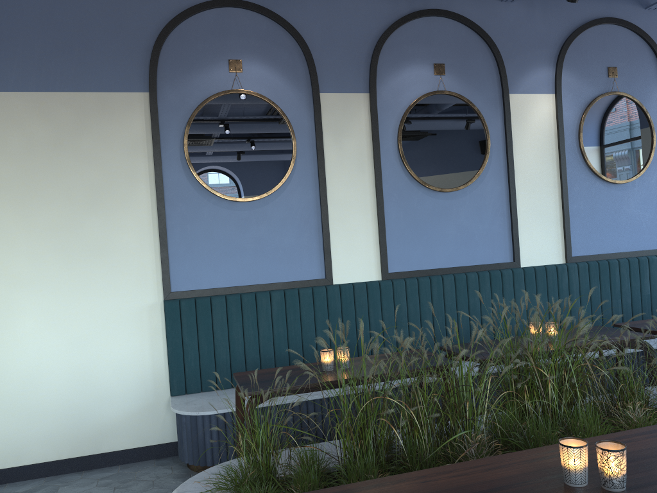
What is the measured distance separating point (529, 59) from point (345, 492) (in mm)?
4482

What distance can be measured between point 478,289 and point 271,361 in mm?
1853

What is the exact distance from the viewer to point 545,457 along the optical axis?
185 cm

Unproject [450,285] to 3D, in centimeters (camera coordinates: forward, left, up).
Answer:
(474, -102, -33)

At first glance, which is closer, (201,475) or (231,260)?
(201,475)

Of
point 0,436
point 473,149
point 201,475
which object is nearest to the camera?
point 201,475

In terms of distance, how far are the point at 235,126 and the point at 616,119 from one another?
3534 millimetres

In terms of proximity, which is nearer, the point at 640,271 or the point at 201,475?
the point at 201,475

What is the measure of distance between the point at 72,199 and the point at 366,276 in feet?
7.49

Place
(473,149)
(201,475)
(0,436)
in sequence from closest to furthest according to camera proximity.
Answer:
(201,475), (0,436), (473,149)

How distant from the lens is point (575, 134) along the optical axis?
518 centimetres

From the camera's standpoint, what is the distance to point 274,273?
442 centimetres

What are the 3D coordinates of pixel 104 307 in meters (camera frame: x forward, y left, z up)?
(4.08, 1.60, -0.43)

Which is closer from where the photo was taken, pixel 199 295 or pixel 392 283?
pixel 199 295

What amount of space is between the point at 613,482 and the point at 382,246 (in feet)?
10.3

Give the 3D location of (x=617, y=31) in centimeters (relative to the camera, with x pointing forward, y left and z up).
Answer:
(532, -270, 201)

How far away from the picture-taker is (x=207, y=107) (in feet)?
14.0

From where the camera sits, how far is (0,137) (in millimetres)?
3910

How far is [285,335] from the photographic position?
14.3ft

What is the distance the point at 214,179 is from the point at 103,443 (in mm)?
2067

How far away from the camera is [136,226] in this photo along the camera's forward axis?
4147 mm

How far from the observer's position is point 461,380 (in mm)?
2678

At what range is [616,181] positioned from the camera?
17.3 ft
